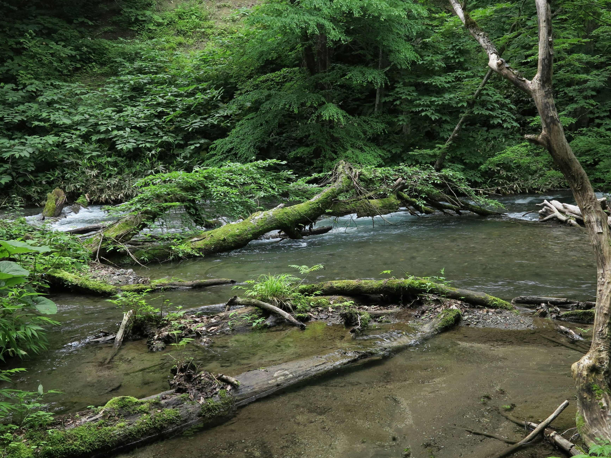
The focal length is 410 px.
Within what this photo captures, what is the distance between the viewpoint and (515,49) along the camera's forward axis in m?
12.8

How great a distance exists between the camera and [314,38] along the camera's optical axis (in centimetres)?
1388

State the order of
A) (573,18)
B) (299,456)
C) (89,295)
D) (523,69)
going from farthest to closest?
(523,69) > (573,18) > (89,295) > (299,456)

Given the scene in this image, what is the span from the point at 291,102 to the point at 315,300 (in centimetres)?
965

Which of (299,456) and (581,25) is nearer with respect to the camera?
(299,456)

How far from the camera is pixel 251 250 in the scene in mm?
8872

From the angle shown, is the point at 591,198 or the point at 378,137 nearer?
the point at 591,198

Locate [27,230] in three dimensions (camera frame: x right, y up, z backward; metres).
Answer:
(-4.24, -0.02, -6.38)

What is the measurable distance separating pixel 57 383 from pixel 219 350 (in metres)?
1.36

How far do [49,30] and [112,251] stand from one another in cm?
1968

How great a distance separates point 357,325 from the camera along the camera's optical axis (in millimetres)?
4553

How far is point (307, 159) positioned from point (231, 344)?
12339mm

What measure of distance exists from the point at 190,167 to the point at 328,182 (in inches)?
300

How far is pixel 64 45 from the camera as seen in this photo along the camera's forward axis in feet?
66.8

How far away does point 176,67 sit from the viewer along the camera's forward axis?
19.6 metres

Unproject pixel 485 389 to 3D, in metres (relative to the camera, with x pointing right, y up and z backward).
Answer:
(1.42, -1.27, -3.20)

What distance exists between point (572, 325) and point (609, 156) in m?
12.0

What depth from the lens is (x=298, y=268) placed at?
6922 mm

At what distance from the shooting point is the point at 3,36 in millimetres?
18717

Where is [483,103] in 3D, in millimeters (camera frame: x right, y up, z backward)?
(6799, 4820, -15606)

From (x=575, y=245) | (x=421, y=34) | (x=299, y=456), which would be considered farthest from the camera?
(x=421, y=34)

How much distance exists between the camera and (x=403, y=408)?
2.99 metres

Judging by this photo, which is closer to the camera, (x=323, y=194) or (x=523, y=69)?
(x=323, y=194)
